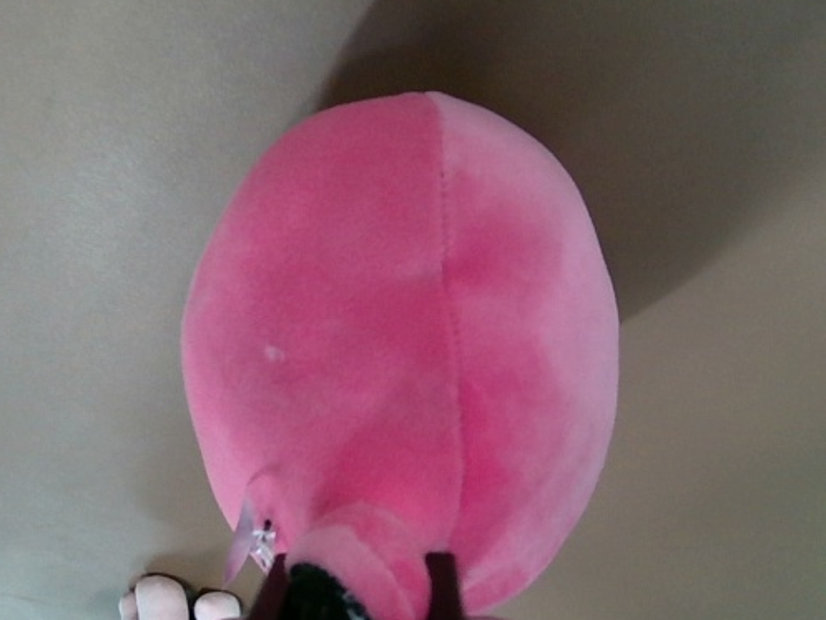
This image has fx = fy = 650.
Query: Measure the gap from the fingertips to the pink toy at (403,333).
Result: 0.068 m
